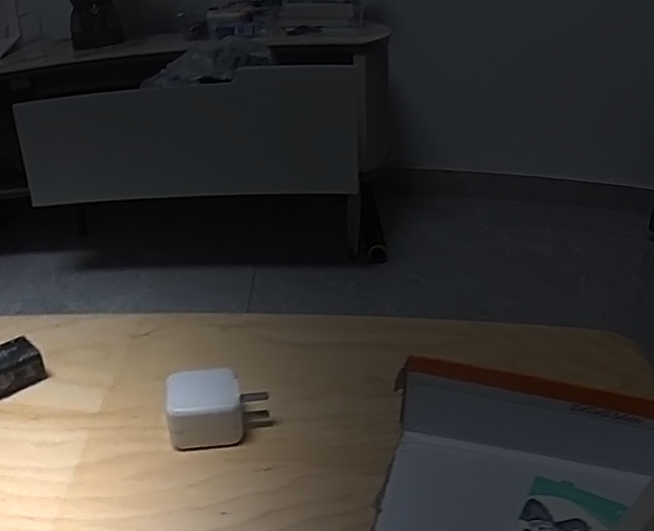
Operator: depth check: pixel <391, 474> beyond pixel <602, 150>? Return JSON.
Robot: {"result": false}
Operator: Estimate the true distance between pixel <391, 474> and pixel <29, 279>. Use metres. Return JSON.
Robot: {"result_m": 1.23}
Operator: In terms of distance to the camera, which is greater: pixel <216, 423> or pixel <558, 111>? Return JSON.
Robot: {"result": "pixel <558, 111>"}
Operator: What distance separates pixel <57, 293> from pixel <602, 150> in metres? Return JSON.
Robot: {"result_m": 1.31}
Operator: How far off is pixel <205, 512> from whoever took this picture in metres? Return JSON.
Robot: {"result_m": 0.34}
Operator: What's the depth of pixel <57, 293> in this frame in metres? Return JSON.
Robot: {"result_m": 1.35}
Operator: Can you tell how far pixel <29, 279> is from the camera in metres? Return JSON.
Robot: {"result_m": 1.40}
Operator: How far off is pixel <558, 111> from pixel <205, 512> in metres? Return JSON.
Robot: {"result_m": 1.56}
